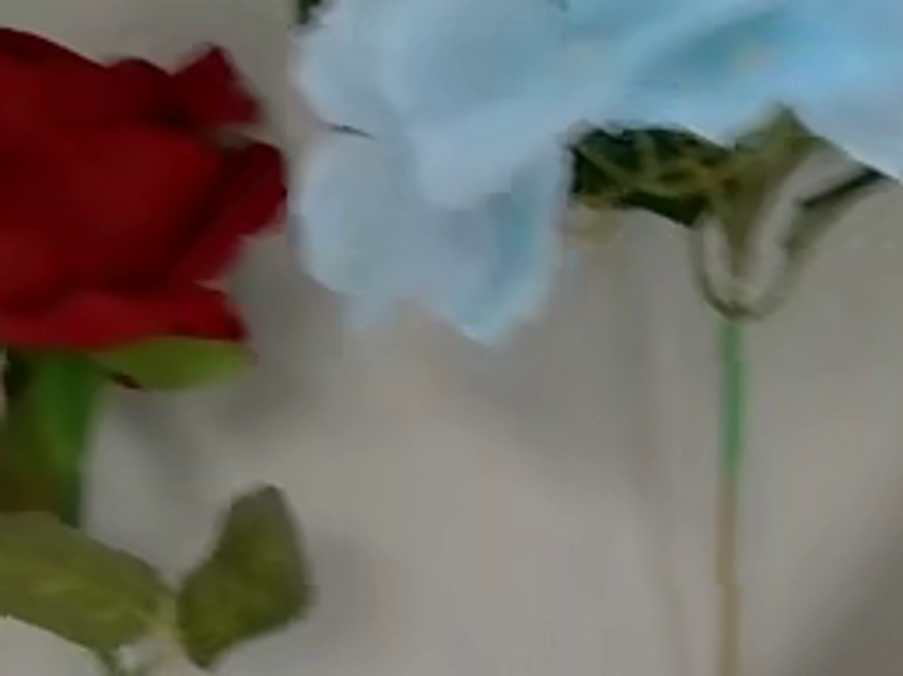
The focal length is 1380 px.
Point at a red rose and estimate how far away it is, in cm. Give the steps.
Location: (29, 194)
Endpoints: (42, 345), (71, 53)
Apparent size = √((71 - 42)² + (345 - 53)²) = 293 px
Actual size ≈ 5.7 cm
Distance = focal length · actual size / apparent size = 1380 · 5.7 / 293 = 26.8 cm
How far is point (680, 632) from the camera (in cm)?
33.5
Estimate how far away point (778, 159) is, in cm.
29.3
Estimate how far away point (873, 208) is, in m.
0.301
